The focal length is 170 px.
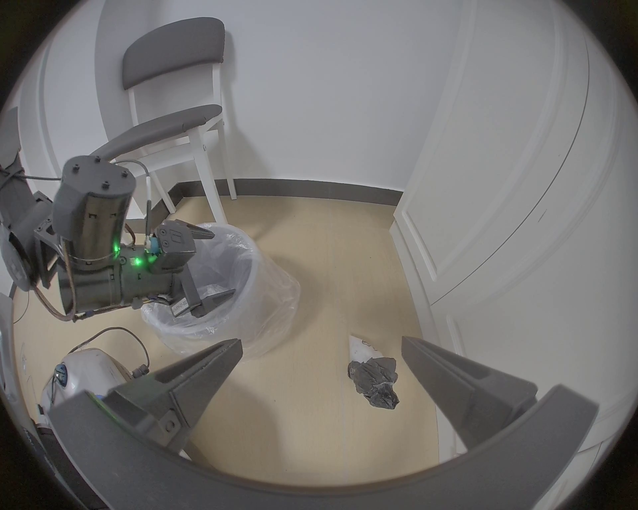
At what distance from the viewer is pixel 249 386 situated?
335mm

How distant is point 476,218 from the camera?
281 millimetres

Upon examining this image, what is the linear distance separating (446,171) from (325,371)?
60.2 cm

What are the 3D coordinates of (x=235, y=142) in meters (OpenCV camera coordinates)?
(-0.355, -0.484, 0.601)

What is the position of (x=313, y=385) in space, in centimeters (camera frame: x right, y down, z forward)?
(-1.3, 31.2, 35.8)

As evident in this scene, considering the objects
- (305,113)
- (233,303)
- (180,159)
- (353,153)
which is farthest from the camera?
(353,153)

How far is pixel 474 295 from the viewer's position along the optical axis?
277 mm

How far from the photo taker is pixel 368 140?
61.9 cm

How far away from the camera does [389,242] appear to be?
0.696m

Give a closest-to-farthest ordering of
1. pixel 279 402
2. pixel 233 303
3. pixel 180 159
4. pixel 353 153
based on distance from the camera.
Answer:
pixel 233 303
pixel 180 159
pixel 279 402
pixel 353 153

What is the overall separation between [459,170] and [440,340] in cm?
42.5

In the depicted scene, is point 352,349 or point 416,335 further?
point 416,335

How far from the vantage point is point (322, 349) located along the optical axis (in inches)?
16.42

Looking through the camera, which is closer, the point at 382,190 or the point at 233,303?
the point at 233,303

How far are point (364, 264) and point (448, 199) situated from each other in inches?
13.54

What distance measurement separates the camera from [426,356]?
0.219ft

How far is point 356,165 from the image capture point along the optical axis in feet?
2.337

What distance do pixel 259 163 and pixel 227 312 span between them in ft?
2.287

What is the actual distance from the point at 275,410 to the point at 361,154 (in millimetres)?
923

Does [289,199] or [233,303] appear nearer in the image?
[233,303]

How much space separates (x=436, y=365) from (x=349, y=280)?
0.505 meters

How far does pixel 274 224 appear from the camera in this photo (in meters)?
0.690

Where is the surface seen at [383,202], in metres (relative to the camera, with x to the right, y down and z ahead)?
(0.344, -0.289, 0.866)
